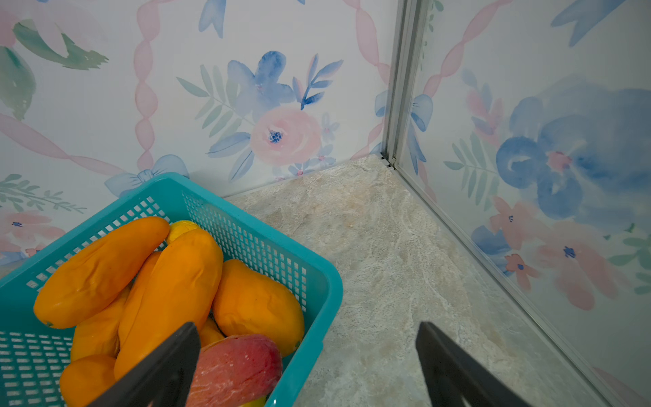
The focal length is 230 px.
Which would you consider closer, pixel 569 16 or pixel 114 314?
pixel 569 16

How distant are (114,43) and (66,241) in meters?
0.26

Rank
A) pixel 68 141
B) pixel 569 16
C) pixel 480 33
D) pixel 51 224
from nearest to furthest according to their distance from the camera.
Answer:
pixel 569 16 → pixel 480 33 → pixel 68 141 → pixel 51 224

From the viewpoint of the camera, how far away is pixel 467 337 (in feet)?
0.89

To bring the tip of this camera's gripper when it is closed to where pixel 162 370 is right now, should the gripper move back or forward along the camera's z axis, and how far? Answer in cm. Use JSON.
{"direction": "back", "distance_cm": 2.9}

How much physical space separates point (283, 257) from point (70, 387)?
22.7 centimetres

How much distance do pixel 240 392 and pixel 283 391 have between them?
0.136ft

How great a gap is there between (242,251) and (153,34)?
0.31m

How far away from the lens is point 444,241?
355 millimetres

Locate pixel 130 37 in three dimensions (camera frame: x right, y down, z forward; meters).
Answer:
(-0.250, -0.216, 0.315)

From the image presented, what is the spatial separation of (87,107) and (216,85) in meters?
0.19

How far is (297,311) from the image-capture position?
0.26 metres

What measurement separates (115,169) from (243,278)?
0.33 metres

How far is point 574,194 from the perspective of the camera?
24.4 cm

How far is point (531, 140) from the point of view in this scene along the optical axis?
0.883 ft

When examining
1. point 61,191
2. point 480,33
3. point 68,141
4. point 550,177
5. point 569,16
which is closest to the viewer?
point 569,16

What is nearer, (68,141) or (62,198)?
(68,141)

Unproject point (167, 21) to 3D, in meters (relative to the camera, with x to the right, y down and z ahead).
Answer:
(-0.200, -0.236, 0.317)

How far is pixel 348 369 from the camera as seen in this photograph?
0.863 feet

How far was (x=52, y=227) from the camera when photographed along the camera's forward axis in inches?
17.29

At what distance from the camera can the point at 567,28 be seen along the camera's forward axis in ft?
0.71

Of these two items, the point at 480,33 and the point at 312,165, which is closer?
the point at 480,33

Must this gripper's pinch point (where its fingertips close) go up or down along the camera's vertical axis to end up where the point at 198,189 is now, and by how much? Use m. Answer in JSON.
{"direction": "up", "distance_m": 0.072}

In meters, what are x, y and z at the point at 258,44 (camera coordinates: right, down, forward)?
(-0.083, -0.237, 0.363)

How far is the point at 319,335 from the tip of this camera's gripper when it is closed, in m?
0.11

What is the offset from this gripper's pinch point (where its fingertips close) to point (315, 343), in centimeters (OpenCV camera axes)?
(0.3, 5.9, 9.6)

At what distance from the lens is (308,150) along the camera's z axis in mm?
509
